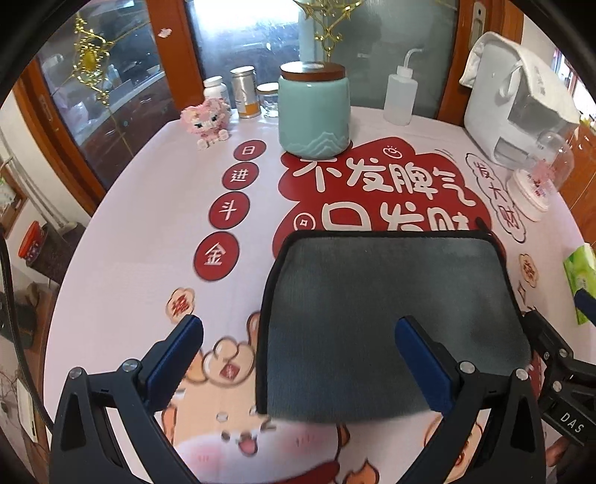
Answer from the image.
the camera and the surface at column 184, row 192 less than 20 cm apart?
no
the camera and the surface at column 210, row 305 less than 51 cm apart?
yes
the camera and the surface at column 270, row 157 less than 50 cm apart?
yes
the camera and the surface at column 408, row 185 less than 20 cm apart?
no
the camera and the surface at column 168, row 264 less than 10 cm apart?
no
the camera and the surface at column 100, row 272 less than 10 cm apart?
no
